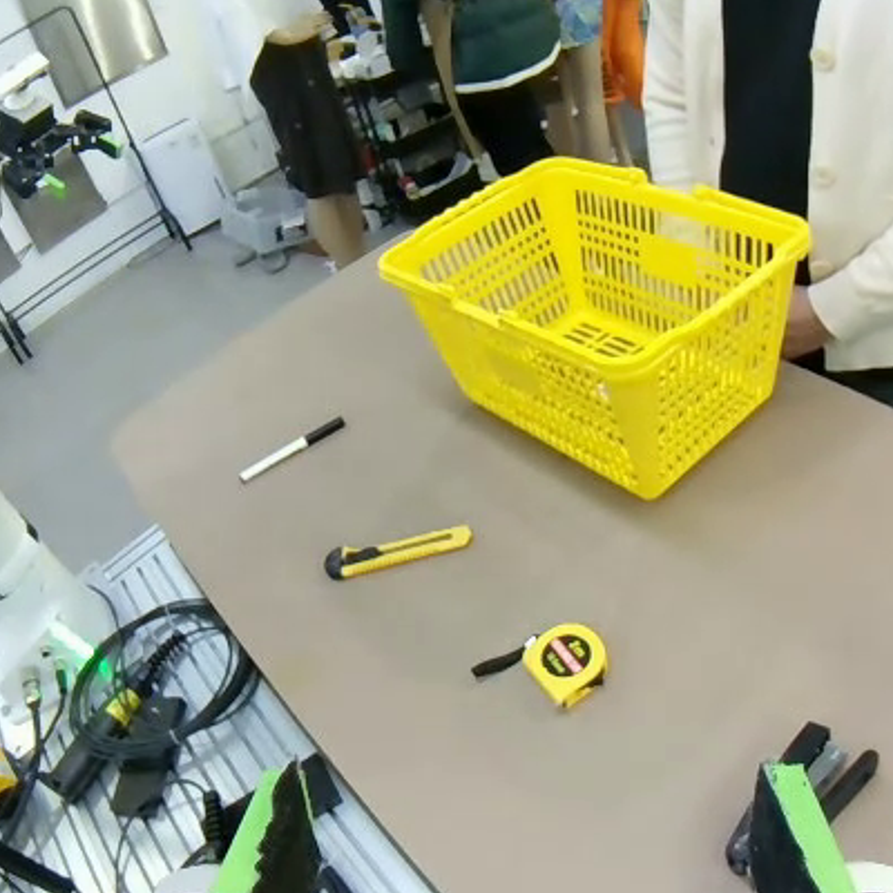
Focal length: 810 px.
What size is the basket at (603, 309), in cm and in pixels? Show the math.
True size: about 39.1 cm
Opposite edges: (394, 249), (775, 376)
Size in the image = sqrt((775 - 394)^2 + (376 - 249)^2) = 402 px
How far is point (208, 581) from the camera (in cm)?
79.4
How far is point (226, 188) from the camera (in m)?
3.765
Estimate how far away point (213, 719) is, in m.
0.827
